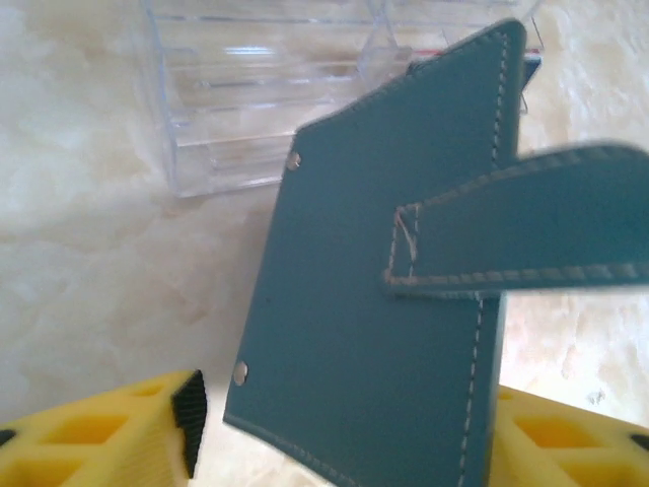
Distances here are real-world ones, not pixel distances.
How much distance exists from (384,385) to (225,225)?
0.116 metres

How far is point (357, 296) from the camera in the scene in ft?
0.315

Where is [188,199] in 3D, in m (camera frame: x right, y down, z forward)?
(-0.057, -0.021, 0.174)

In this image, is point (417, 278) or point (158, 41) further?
point (158, 41)

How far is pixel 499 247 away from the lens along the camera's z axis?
0.065 meters

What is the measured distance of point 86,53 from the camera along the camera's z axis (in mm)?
176

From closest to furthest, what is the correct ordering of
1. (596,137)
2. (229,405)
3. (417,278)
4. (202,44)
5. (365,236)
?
1. (417,278)
2. (365,236)
3. (229,405)
4. (202,44)
5. (596,137)

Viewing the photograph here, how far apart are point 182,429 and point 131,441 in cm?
2.1

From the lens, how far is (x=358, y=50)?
237 mm

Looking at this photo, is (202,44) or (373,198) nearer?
(373,198)

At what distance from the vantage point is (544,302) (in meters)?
0.232

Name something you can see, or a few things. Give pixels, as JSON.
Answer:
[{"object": "clear compartmented tray", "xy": [254, 91]}]

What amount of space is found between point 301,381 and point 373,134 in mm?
70

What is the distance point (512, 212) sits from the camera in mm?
65

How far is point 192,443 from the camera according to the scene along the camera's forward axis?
86 millimetres

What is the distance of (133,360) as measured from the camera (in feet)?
0.490

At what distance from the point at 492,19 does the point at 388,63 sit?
120mm

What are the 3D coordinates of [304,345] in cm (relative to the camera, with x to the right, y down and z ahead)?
(-0.3, 2.6, 10.6)
